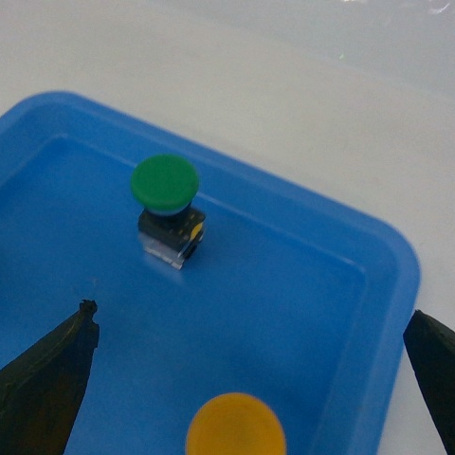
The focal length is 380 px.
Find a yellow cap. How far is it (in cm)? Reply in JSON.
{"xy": [236, 427], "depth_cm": 14.9}
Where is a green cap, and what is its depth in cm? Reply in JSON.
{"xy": [163, 181], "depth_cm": 21.5}
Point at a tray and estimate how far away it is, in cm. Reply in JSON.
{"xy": [287, 285], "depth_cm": 26.6}
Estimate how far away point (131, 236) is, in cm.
28.2
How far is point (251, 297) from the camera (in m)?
0.260
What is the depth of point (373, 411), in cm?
19.8
